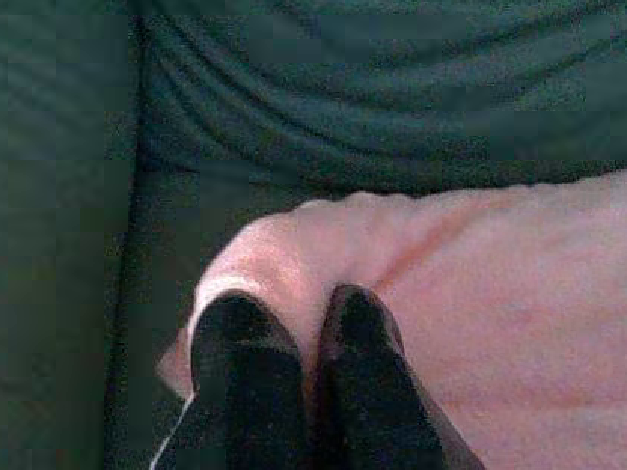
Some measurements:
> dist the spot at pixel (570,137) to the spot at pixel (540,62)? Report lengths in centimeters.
5.8 cm
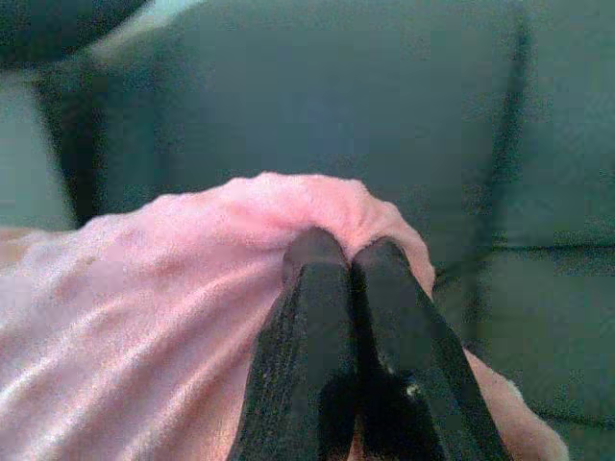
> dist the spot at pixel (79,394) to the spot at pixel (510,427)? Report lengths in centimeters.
9.2 cm
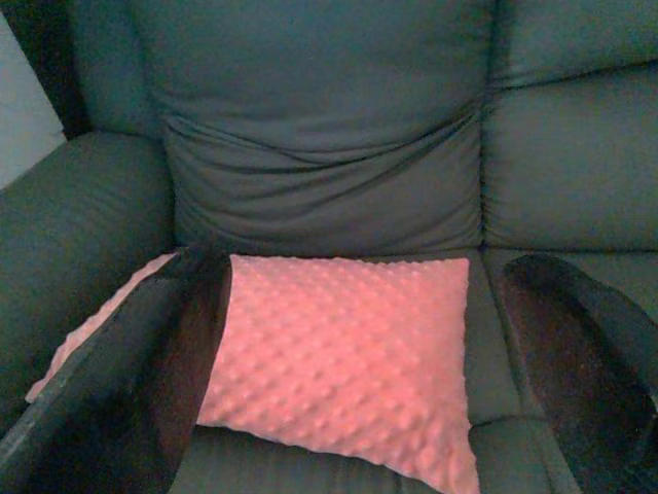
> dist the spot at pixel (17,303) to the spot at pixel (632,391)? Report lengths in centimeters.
54.1 cm
